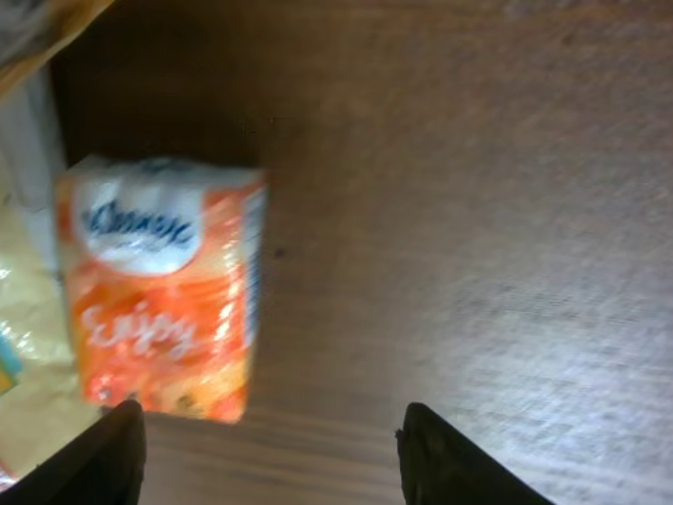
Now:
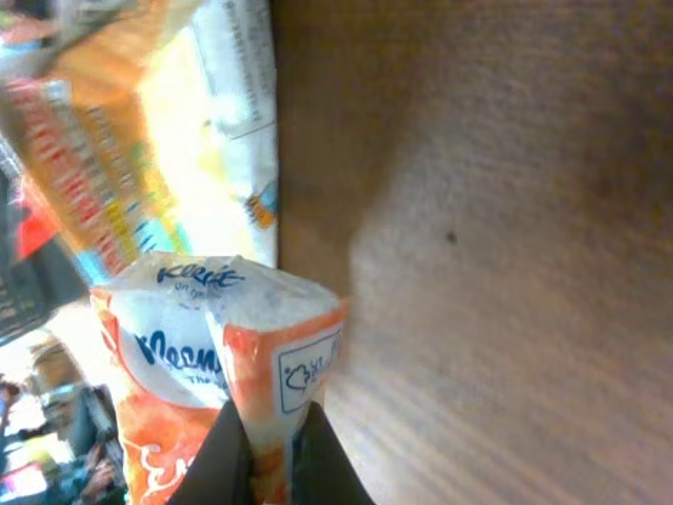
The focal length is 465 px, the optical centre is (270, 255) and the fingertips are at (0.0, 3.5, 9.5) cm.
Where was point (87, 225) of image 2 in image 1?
out of view
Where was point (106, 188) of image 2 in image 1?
out of view
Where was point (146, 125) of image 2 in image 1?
out of view
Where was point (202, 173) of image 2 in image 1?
[5, 257]
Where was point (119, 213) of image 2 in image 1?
out of view
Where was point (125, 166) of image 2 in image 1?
out of view
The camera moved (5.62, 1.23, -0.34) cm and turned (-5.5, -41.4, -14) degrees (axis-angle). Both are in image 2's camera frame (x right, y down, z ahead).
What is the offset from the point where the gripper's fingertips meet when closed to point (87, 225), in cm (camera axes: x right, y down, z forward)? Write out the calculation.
Same point in image 1: out of view, so can't triangulate
Estimated depth: about 13.7 cm
Right of the camera = (x - centre x) * depth / focal length = (87 - 270) * 13.7 / 465 = -5.4 cm
Down from the camera = (y - centre y) * depth / focal length = (225 - 255) * 13.7 / 465 = -0.9 cm
From the fingertips = (right, down, depth) - fingertips = (-5.4, -0.9, 13.7) - (0.0, 3.5, 9.5) = (-5.4, -4.4, 4.2) cm
Would the fingertips close on that exact spot? no
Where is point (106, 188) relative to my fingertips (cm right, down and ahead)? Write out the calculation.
Same point in image 1: out of view, so can't triangulate
Estimated depth: about 13.9 cm
Right of the camera = (x - centre x) * depth / focal length = (106 - 270) * 13.9 / 465 = -4.9 cm
Down from the camera = (y - centre y) * depth / focal length = (188 - 255) * 13.9 / 465 = -2.0 cm
From the fingertips = (right, down, depth) - fingertips = (-4.9, -2.0, 13.9) - (0.0, 3.5, 9.5) = (-4.9, -5.5, 4.4) cm
Would the fingertips close on that exact spot? no
